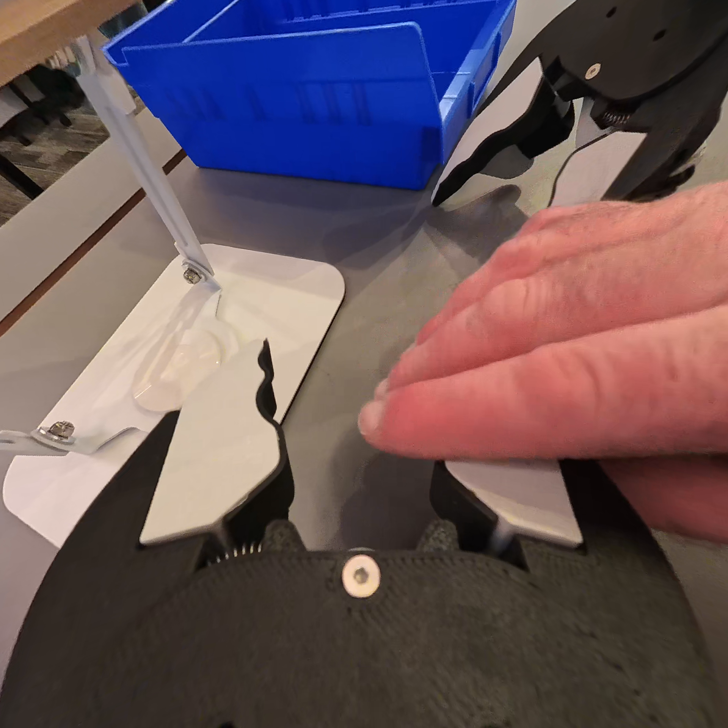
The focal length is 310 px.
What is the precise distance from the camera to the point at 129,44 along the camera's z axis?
0.876 feet

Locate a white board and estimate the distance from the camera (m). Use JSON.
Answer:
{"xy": [272, 299], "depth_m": 0.226}

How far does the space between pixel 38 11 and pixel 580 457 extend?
0.561 ft

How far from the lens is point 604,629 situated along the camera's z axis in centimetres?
4.7

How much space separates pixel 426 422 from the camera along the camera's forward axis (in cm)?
7.2

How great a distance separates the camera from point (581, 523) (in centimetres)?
6.0

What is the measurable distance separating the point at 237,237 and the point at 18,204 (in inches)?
125.82

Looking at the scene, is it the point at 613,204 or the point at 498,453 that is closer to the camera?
the point at 498,453

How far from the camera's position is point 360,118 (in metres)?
0.215

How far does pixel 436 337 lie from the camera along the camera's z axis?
0.284 feet

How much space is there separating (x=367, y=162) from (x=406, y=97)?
6.1cm

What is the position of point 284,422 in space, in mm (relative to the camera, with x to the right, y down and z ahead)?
(-47, 35, 183)

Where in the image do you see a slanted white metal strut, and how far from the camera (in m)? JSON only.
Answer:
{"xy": [145, 165], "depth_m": 0.147}

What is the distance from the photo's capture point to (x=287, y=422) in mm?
183

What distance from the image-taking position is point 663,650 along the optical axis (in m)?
0.045

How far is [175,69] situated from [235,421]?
1.016 feet

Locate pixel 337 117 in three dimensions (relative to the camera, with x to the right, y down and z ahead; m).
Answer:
(-0.019, -0.179, 0.222)

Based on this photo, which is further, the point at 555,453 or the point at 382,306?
the point at 382,306

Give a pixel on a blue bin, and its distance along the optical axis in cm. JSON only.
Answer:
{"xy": [315, 118], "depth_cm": 23.0}

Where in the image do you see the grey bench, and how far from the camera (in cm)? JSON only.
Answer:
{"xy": [378, 275], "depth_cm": 22.2}

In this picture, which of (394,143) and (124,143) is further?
(394,143)
